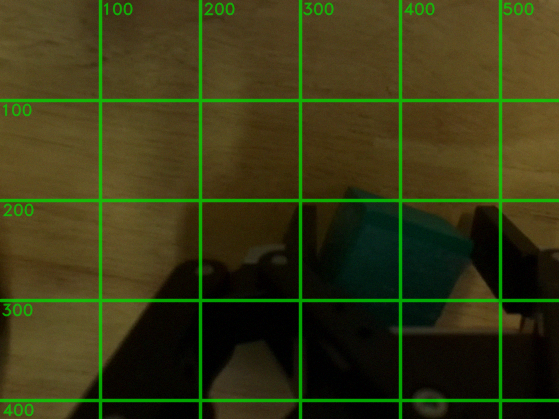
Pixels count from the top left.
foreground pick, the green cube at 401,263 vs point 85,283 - the green cube at 401,263
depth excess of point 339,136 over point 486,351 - 74 mm
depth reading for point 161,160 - 162 mm
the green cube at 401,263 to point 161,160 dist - 91 mm
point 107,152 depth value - 160 mm
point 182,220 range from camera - 167 mm
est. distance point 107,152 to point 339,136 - 82 mm
